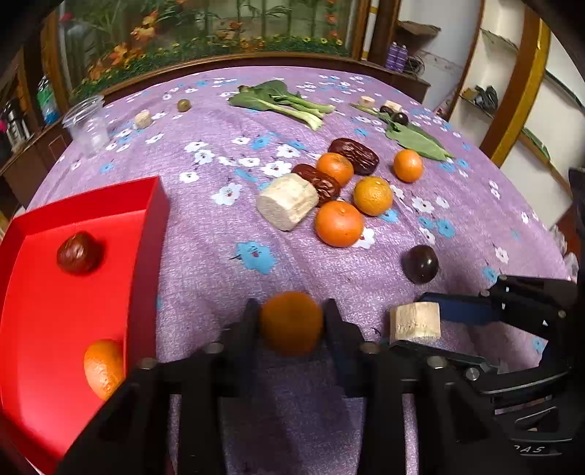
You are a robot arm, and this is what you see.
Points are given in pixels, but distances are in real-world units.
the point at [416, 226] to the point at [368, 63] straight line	154.9 centimetres
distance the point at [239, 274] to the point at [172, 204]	9.4 centimetres
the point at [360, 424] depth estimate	9.0 centimetres
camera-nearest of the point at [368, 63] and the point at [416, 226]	the point at [416, 226]
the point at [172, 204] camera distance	17.3 centimetres
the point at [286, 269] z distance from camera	14.5 centimetres
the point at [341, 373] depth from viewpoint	7.1 centimetres
